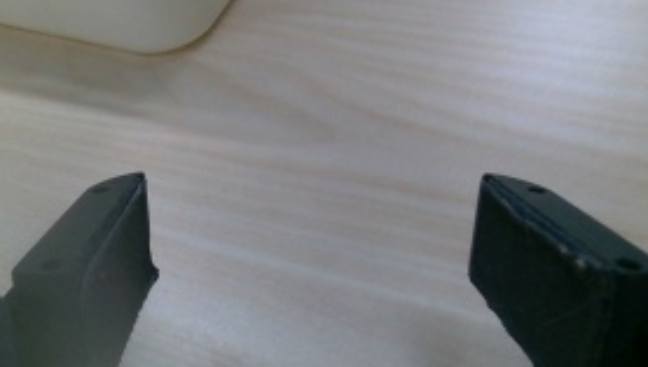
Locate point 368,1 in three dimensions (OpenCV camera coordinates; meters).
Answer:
(0.017, -0.074, 0.209)

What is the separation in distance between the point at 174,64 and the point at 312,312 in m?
0.112

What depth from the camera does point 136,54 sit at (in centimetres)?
19.3

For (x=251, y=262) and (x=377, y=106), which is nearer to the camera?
(x=251, y=262)

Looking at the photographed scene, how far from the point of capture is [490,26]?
7.73 inches

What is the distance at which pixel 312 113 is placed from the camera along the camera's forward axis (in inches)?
6.76

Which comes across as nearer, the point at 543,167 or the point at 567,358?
the point at 567,358

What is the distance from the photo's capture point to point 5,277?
0.137 m

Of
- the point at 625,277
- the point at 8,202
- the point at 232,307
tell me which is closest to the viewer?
the point at 625,277

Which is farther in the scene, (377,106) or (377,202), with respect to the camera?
(377,106)

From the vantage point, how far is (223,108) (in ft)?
0.573

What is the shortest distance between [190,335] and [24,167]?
87 mm

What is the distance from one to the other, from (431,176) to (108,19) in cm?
12.5

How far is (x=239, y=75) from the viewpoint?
0.605 ft

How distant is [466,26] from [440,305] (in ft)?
0.371

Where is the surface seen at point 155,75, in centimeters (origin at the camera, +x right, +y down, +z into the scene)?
(-6.4, -4.1, 18.6)

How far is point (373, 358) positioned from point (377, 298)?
1.6cm

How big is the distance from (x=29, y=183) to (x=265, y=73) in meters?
0.090

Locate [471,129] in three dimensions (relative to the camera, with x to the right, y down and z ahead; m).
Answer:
(0.046, -0.017, 0.165)

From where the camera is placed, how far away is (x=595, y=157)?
15.7 cm

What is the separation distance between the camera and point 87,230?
0.239ft

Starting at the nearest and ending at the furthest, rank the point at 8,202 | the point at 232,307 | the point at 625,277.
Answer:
the point at 625,277, the point at 232,307, the point at 8,202

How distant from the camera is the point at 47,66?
0.626 feet
